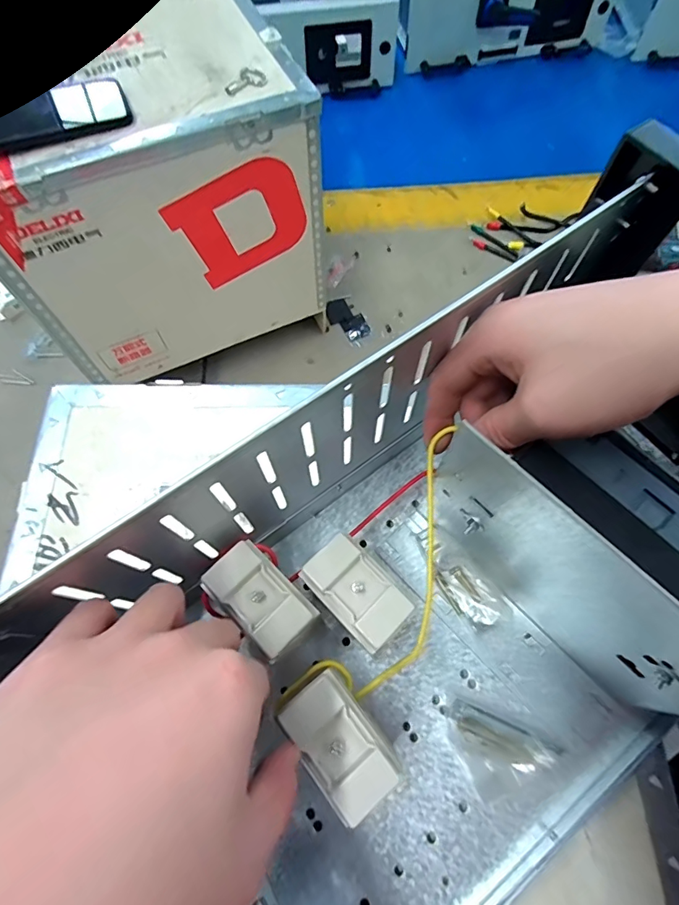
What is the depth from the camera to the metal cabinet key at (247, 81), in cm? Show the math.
Opposite edges: (224, 89), (266, 76)
Actual size across the line of sight ~ 5.3 cm
Size in pixels = sqrt((266 - 224)**2 + (89 - 76)**2) = 44 px
Focal length ~ 480 px
Depth = focal length * actual size / size in pixels = 480 * 5.3 / 44 = 57.8 cm
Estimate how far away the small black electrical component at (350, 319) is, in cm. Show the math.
Opposite edges: (327, 302), (366, 337)
Actual size across the line of sight ~ 11.1 cm
Size in pixels = sqrt((366 - 327)**2 + (337 - 302)**2) = 52 px
Depth = focal length * actual size / size in pixels = 480 * 11.1 / 52 = 102.5 cm
